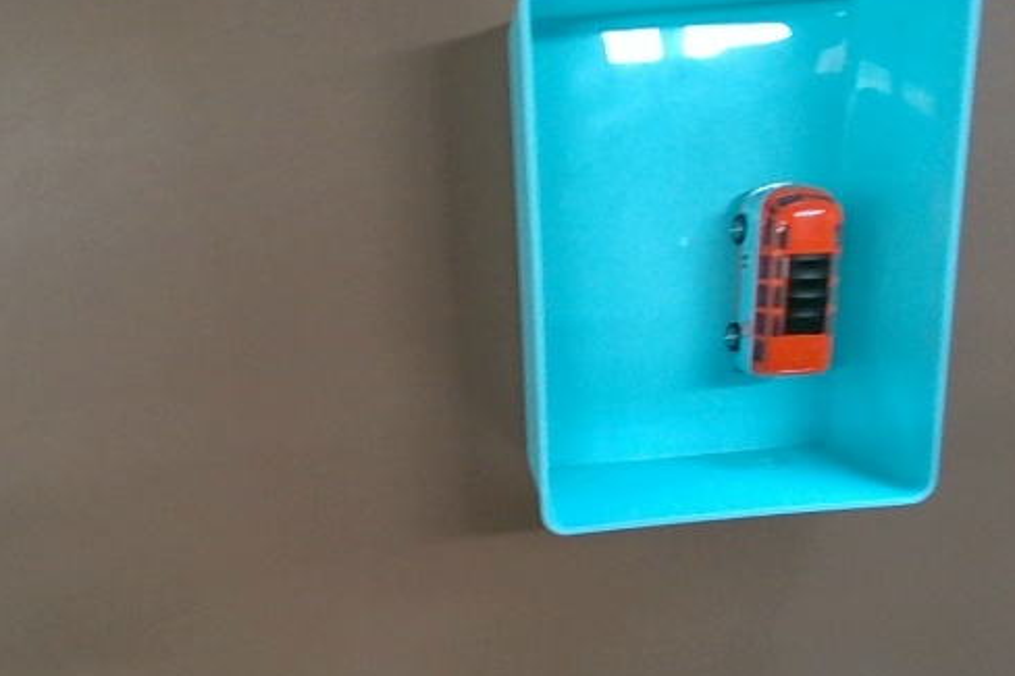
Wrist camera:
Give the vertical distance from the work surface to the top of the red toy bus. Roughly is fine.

6 cm

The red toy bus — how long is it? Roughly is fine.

12 cm

